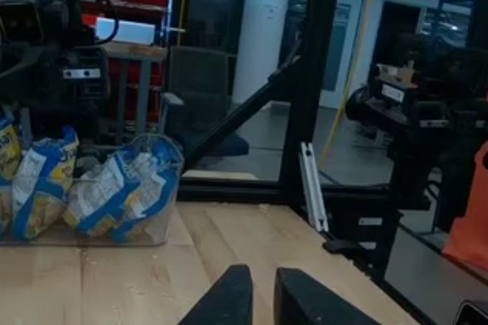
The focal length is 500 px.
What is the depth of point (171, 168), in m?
0.601
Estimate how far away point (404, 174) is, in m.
0.905
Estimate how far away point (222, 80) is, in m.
3.628
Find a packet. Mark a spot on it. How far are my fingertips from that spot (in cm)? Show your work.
Where the fingertips would meet: pixel (271, 292), depth ≈ 11.0 cm
Packet: pixel (45, 174), depth ≈ 53.2 cm
Forward = object depth - fingertip depth = 53.2 - 11.0 = 42.2 cm
Right of the fingertips ≈ -20.2 cm
Down from the fingertips ≈ -5.2 cm
Total distance = sqrt(forward^2 + right^2 + down^2) = sqrt(42.2^2 + (-20.2)^2 + (-5.2)^2) = 47.1 cm
